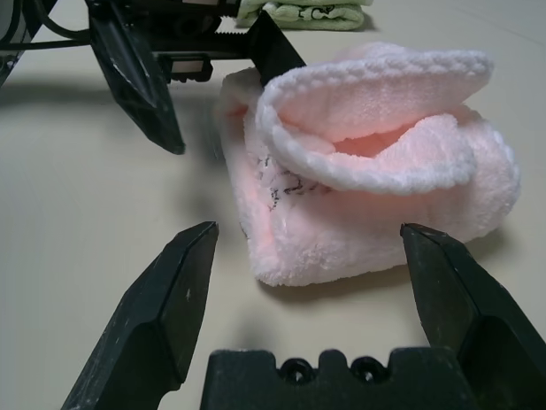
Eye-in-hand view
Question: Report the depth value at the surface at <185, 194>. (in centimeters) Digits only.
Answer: 21.1

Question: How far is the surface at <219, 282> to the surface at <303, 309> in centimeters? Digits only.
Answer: 4.2

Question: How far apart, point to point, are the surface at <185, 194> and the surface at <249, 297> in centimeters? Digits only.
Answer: 8.2

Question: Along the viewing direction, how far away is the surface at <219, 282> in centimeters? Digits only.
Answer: 16.7

